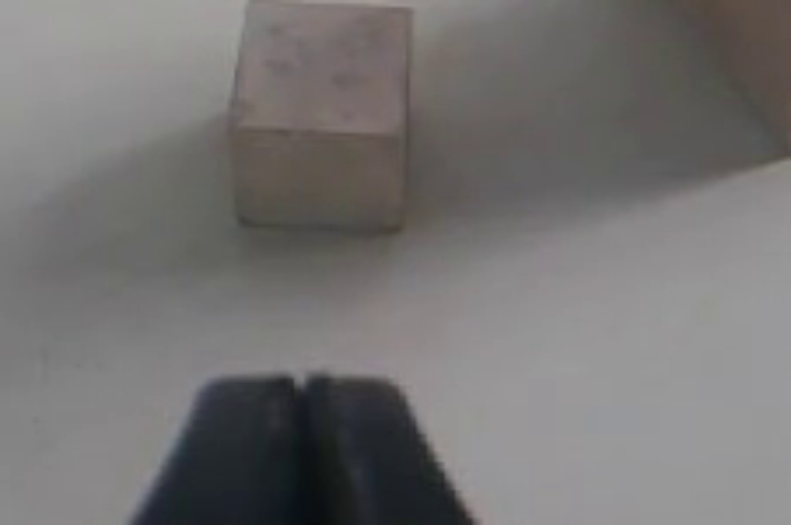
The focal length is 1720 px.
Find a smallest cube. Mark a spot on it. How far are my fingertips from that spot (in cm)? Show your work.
Where the fingertips would meet: pixel (322, 506), depth ≈ 12.0 cm
Smallest cube: pixel (323, 71), depth ≈ 39.4 cm
Forward = object depth - fingertip depth = 39.4 - 12.0 = 27.4 cm
Right of the fingertips ≈ 0.4 cm
Down from the fingertips ≈ -2.6 cm
Total distance = √(forward² + right² + down²) = √(27.4² + 0.4² + (-2.6)²) = 27.5 cm
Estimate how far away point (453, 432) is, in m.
0.377
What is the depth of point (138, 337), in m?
0.395
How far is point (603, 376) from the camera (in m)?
0.384
